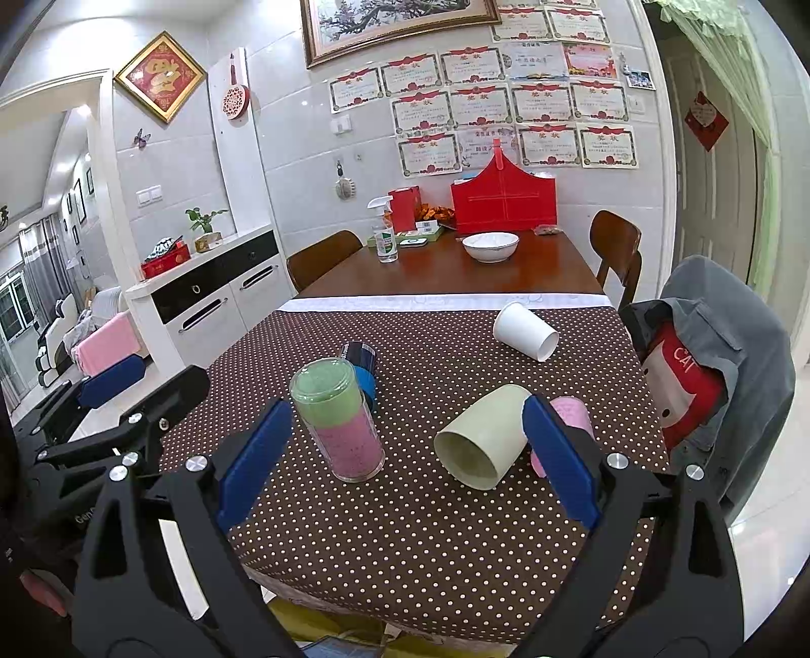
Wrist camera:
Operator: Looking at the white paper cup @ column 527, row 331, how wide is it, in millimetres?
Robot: 60
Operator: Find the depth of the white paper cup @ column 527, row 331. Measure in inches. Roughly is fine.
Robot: 17
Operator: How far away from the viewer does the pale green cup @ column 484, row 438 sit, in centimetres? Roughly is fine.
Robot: 26
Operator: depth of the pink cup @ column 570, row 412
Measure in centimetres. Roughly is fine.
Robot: 28
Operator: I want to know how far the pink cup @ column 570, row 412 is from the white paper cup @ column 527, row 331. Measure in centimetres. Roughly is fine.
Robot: 18
